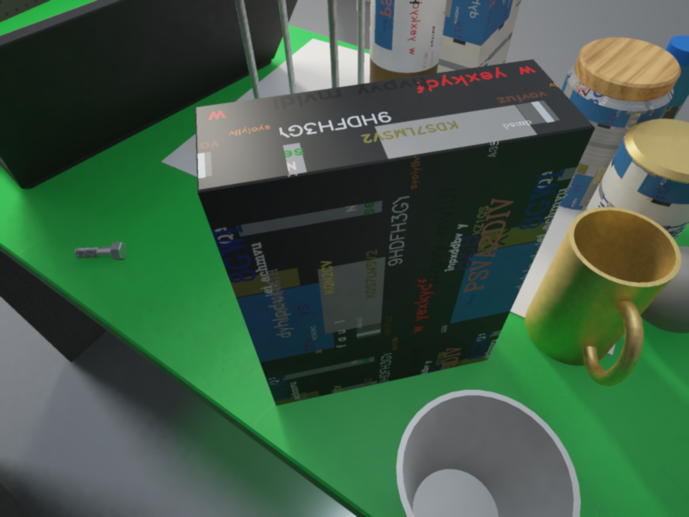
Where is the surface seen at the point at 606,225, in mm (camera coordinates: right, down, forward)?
(184, -23, 332)

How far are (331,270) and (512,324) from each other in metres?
0.215

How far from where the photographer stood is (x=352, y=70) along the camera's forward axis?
0.636 m

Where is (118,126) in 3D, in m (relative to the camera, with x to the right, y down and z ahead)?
(-0.250, -0.146, 0.521)

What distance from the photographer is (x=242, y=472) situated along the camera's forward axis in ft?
3.336

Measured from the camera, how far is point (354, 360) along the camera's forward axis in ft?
1.054

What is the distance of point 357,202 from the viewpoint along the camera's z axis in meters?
0.204

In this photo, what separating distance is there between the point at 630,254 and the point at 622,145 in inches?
3.58

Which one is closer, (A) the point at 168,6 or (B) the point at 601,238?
(B) the point at 601,238

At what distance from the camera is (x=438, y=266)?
25.5 centimetres

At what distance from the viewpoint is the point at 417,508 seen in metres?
0.303

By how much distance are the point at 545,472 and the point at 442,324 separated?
10.1 cm

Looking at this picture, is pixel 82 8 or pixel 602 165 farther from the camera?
pixel 602 165

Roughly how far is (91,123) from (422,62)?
14.36 inches

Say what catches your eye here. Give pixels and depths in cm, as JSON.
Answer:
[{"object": "mug", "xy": [597, 299], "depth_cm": 30.1}, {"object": "laptop", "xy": [118, 74], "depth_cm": 43.8}]

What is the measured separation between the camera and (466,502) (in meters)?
0.304

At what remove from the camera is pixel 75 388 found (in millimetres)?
1145

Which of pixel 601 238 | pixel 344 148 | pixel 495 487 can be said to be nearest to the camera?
pixel 344 148
